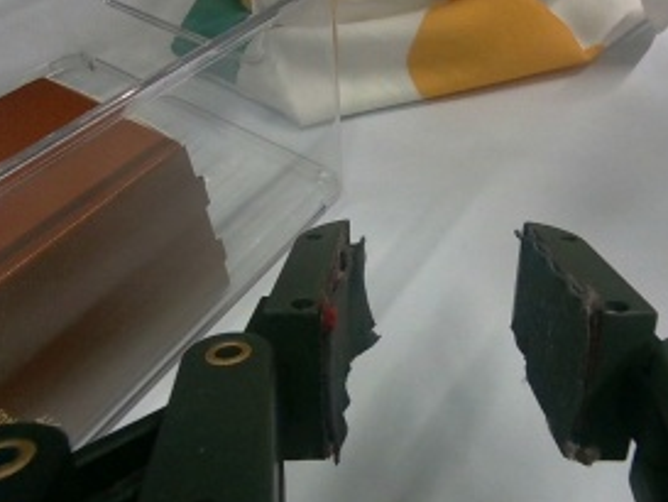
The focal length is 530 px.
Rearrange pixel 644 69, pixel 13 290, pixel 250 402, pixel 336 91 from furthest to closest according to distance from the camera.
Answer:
pixel 644 69 > pixel 336 91 > pixel 13 290 > pixel 250 402

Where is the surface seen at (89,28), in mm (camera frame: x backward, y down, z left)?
(-271, -110, 119)

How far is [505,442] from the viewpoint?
0.134m

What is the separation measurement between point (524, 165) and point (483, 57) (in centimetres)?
4.9

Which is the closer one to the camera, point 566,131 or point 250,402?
point 250,402

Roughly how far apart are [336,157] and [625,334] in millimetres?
125

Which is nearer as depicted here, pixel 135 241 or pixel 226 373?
pixel 226 373

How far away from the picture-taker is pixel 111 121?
9.7 cm

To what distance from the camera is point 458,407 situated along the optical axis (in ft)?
0.460

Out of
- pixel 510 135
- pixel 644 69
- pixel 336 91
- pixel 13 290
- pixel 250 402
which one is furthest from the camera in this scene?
pixel 644 69

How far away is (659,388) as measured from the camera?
0.064 m

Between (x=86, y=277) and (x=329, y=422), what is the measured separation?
63 millimetres

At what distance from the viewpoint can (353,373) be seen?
0.487 feet

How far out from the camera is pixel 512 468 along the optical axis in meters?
0.129

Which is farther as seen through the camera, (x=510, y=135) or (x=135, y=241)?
(x=510, y=135)

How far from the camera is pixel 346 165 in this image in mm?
202

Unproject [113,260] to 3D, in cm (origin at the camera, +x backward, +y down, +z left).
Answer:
(-11.8, 0.2, 4.7)

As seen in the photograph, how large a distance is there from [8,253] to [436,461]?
10.4 cm

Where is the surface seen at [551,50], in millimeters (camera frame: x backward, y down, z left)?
(-218, -86, -93)

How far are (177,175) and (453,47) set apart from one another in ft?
0.438

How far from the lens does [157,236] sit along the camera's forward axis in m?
0.126

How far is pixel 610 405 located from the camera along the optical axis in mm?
74

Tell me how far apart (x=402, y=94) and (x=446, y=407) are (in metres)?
0.131
